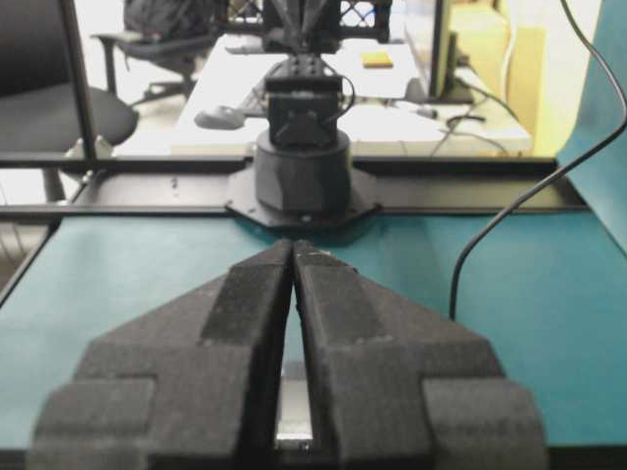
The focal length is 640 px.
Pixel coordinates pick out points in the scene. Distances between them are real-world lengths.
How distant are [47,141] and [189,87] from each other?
1168 millimetres

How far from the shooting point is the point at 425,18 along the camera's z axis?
4.156 ft

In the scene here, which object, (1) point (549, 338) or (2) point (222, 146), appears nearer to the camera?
(1) point (549, 338)

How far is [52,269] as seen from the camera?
2.043 feet

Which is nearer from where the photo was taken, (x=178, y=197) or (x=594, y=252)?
(x=594, y=252)

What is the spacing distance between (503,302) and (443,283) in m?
0.057

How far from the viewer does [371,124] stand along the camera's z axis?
1092 millimetres

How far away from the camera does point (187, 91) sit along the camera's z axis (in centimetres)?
269.5

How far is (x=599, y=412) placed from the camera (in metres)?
0.468

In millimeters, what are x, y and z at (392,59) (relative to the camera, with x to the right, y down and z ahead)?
(181, -400, 1465)

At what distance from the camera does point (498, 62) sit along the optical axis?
179.6 cm

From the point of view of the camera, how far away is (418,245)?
66.3 cm

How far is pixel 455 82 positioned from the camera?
1302 mm

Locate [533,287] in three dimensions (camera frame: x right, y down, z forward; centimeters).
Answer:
(21.0, 5.0, 61.1)

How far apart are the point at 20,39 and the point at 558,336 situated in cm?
185.2

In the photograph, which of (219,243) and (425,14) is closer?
(219,243)

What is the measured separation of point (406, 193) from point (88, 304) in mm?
388

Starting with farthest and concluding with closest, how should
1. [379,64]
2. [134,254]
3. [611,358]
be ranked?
1. [379,64]
2. [134,254]
3. [611,358]

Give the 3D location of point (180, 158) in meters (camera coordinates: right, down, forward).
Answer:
(-0.174, -0.101, 0.842)

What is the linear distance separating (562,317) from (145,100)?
2.577m

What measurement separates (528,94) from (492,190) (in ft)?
3.850

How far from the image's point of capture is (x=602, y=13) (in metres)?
0.630

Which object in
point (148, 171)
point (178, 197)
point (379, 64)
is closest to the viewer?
point (178, 197)
